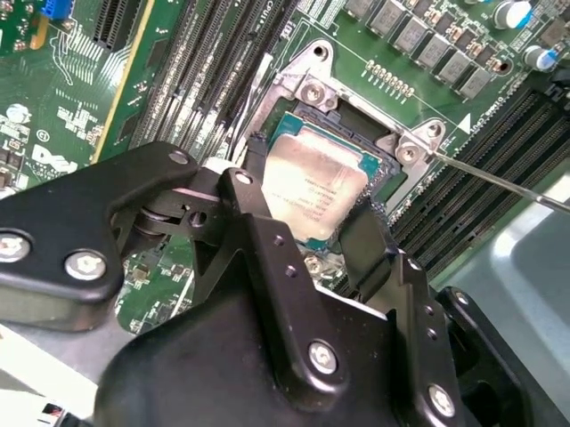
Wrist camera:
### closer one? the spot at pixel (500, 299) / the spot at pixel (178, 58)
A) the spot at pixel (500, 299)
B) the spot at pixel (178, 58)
B) the spot at pixel (178, 58)

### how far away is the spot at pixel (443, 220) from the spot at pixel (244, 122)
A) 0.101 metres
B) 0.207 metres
A) 0.101 metres

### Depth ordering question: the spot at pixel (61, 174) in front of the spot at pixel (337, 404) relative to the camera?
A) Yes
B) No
B) No

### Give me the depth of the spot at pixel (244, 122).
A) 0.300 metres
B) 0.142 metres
B) 0.142 metres

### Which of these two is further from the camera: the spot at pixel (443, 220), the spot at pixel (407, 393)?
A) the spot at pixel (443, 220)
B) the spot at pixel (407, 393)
A) the spot at pixel (443, 220)

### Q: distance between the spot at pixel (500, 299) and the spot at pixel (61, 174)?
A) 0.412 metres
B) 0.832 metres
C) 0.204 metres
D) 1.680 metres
C) 0.204 metres

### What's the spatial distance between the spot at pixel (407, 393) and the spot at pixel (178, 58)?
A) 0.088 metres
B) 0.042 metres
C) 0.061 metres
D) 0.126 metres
D) 0.126 metres

